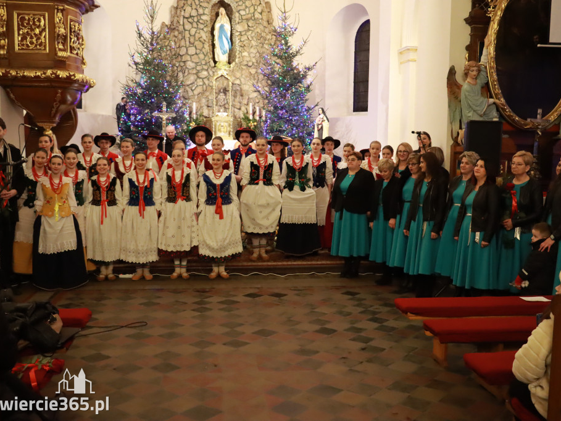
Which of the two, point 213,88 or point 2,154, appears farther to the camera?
point 213,88

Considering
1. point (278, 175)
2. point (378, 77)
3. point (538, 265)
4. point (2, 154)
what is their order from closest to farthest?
point (538, 265) < point (2, 154) < point (278, 175) < point (378, 77)

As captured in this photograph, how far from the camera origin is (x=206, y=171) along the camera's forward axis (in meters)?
7.79

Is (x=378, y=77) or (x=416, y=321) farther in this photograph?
(x=378, y=77)

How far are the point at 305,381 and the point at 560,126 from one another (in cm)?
762

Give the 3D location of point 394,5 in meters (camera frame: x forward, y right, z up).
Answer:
(12.50, 2.61, 4.70)

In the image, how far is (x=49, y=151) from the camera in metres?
7.61

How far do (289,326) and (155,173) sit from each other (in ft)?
10.5

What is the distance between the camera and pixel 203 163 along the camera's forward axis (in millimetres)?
8311

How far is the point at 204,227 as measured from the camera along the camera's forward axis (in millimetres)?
7625

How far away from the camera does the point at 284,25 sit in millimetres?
17016

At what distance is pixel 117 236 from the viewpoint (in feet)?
24.8

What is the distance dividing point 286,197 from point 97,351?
417 cm

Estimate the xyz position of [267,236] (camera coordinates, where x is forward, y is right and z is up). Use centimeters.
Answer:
(848, -20, -40)

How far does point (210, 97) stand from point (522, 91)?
10.6 meters

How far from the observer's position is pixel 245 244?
901 cm

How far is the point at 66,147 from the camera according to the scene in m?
8.25

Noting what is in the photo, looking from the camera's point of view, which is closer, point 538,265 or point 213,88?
point 538,265

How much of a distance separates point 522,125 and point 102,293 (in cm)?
723

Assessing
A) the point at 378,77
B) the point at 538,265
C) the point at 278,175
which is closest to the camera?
the point at 538,265

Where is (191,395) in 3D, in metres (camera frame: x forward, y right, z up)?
(4.00, -0.65, -1.36)

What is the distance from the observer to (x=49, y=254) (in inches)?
275

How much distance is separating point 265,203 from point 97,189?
2420 mm
